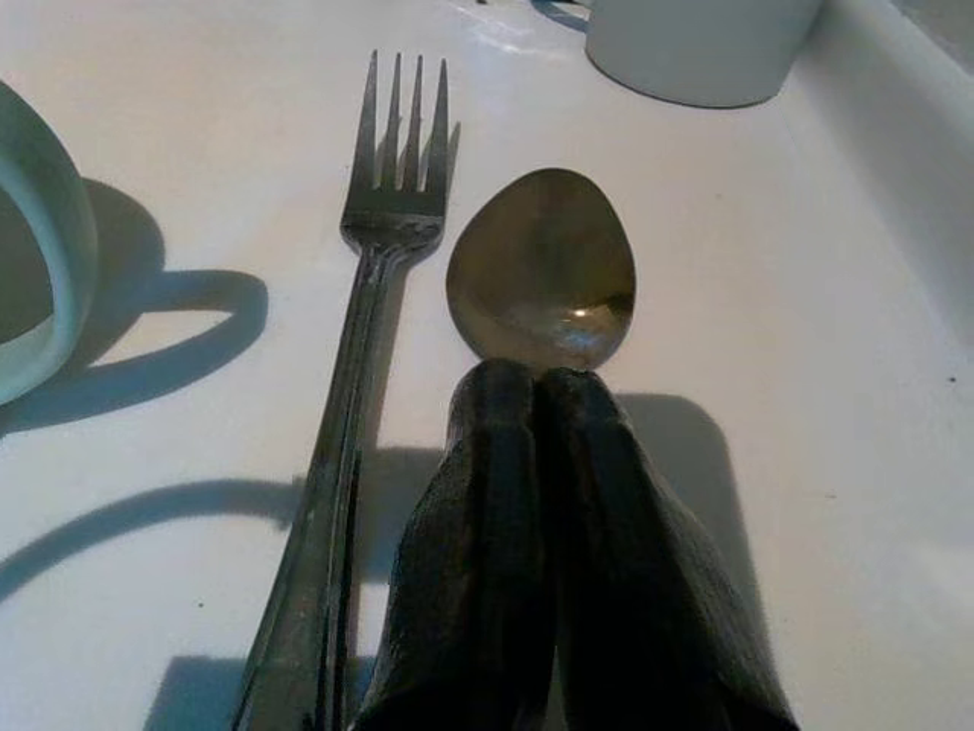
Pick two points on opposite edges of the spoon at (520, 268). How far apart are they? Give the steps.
Real size ≈ 4.2 cm
Edges: (448, 268), (635, 268)
Apparent size = 635 - 448 = 187 px
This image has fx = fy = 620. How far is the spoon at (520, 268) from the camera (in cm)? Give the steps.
Depth = focal length · real size / apparent size = 620 · 4.2 / 187 = 13.9 cm
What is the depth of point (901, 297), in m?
0.148
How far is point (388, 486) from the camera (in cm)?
10.3
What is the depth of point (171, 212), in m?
0.148
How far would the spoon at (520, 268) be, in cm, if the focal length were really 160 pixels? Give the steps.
Depth = focal length · real size / apparent size = 160 · 4.2 / 187 = 3.6 cm
